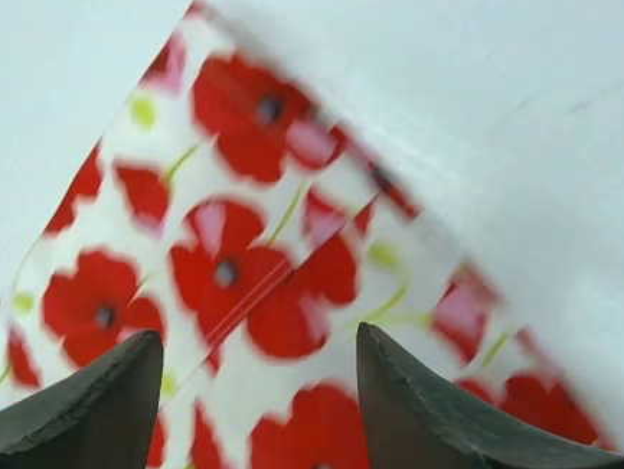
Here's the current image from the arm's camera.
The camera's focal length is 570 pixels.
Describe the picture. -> A blurry close-up shows a white item with a red flower print on a pale surface, with two dark gripper fingers at the bottom edge.
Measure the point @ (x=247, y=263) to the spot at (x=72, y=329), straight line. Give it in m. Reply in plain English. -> The real-world distance between the point @ (x=247, y=263) and the spot at (x=72, y=329) is approximately 0.103m.
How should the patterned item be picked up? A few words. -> Gently, by an edge
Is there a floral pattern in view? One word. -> Yes
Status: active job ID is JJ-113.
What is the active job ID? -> The active job ID is JJ-113.
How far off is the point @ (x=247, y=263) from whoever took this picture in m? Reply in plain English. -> The point @ (x=247, y=263) has a depth from the camera of 0.236m.
